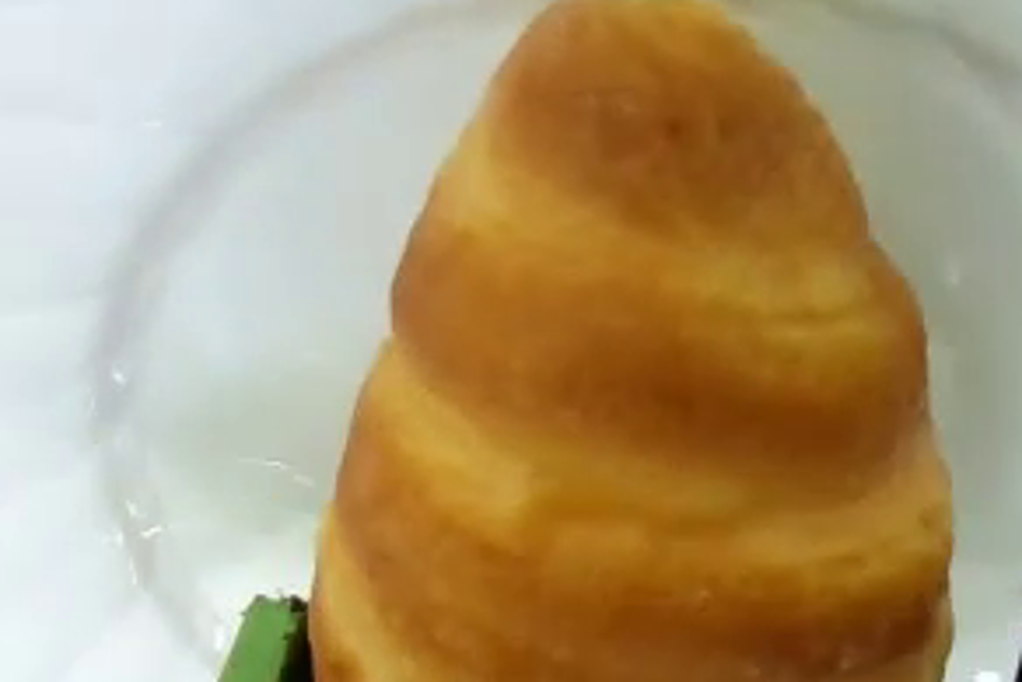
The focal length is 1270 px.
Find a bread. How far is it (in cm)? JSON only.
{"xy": [635, 571], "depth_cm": 10.5}
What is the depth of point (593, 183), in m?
0.10
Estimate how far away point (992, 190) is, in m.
0.12
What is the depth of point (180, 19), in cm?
11.4
